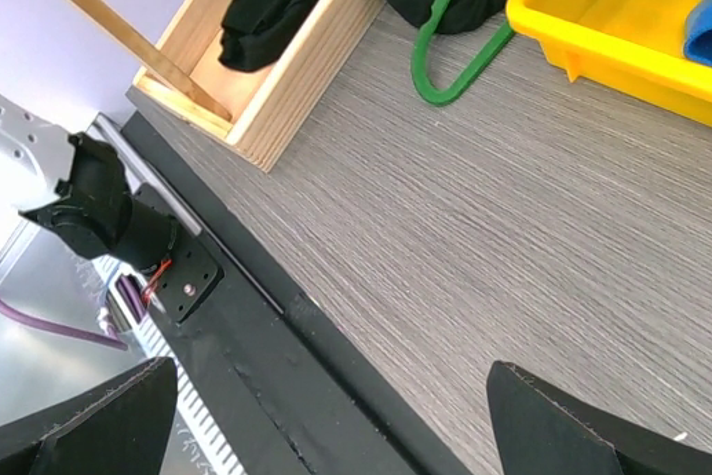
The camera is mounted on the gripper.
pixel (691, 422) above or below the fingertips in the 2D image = Below.
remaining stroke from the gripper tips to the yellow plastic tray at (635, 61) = 8 inches.
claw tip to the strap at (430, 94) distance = 14 inches.
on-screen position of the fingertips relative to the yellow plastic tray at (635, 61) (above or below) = Below.
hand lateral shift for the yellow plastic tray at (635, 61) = 7 inches to the right.
